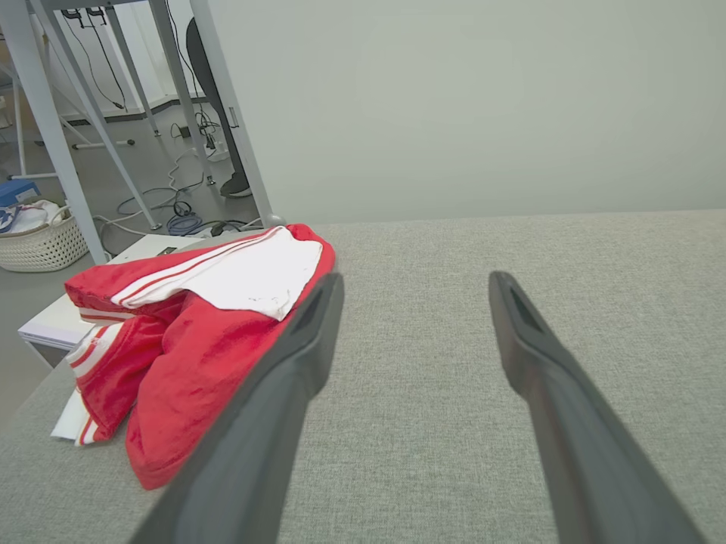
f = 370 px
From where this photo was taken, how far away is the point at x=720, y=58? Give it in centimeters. Approximately 45.9 centimeters.
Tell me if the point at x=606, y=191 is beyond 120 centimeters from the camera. nope
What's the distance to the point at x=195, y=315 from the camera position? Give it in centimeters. About 26.2 centimeters.
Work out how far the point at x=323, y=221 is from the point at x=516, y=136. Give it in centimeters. I'd say 39.7 centimeters.
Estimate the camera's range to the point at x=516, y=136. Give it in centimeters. 58.4 centimeters.
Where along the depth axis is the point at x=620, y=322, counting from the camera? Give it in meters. It's about 0.271 meters away.
